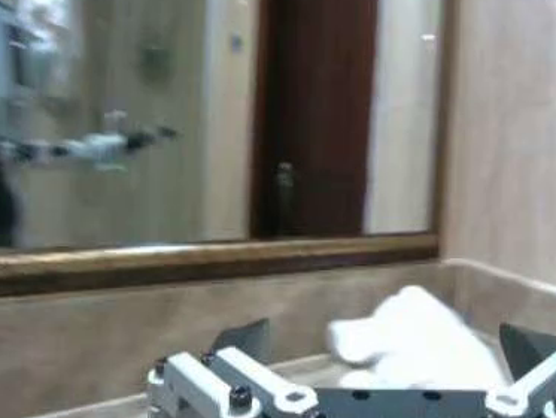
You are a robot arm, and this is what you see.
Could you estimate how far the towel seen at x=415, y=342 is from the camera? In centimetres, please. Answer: 83.6 cm
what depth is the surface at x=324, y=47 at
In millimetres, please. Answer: 1670 mm
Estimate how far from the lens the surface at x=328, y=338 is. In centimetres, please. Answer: 93.1 cm
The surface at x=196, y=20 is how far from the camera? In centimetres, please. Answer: 239.8 cm
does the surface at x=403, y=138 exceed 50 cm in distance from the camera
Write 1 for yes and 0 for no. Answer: 1
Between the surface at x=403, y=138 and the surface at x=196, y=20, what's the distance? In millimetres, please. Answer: 1416 mm
